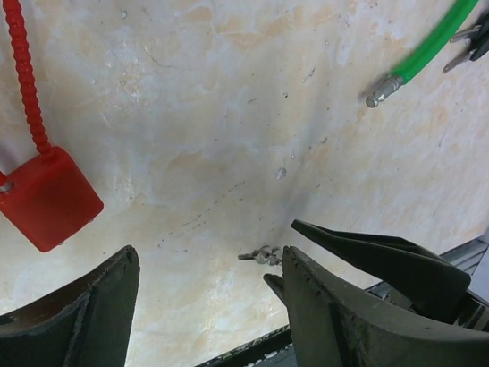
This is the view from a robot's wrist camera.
The true width of the red lock @ (50, 200) is 3.3cm.
